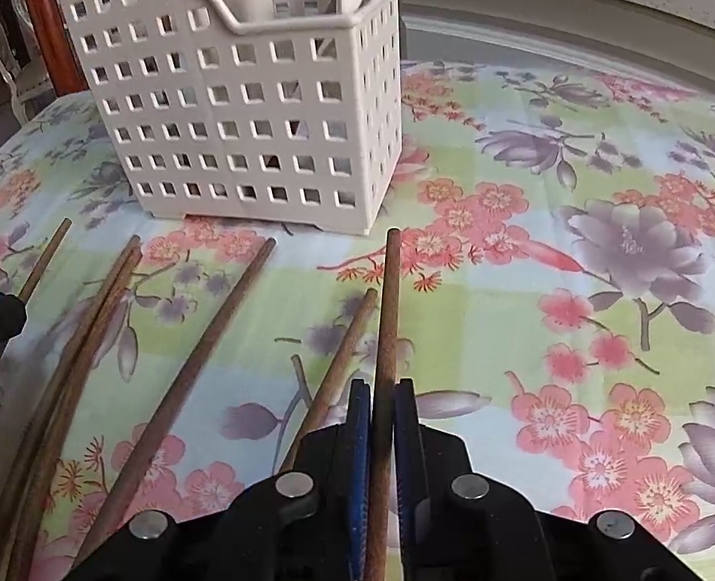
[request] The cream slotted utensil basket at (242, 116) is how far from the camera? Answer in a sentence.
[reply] From where the picture was taken, the cream slotted utensil basket at (242, 116) is about 18.7 cm away.
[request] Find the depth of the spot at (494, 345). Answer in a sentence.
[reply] The camera sees the spot at (494, 345) at a depth of 17.7 cm.
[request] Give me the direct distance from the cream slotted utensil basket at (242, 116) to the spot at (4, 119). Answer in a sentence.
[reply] The direct distance between the cream slotted utensil basket at (242, 116) and the spot at (4, 119) works out to 417.6 cm.
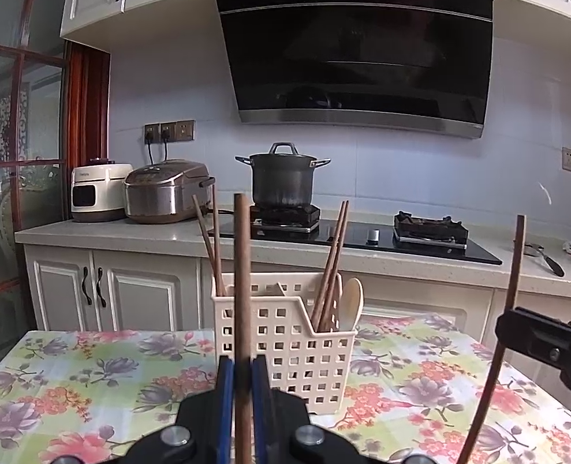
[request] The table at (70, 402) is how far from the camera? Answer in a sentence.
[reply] From where the picture was taken, the table at (70, 402) is about 33.5 cm away.
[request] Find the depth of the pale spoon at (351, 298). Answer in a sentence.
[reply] The camera sees the pale spoon at (351, 298) at a depth of 35.4 cm.
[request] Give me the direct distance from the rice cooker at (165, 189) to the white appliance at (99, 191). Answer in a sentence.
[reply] The direct distance between the rice cooker at (165, 189) and the white appliance at (99, 191) works out to 29.9 cm.
